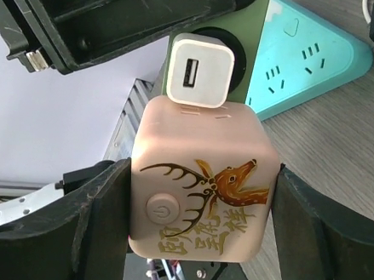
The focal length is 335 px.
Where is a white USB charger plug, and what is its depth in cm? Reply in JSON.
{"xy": [202, 74], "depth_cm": 14.0}
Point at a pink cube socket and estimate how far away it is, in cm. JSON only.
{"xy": [202, 174], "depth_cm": 12.1}
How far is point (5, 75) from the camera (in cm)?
54.2
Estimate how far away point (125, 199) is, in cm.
9.7
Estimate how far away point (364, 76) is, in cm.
26.6
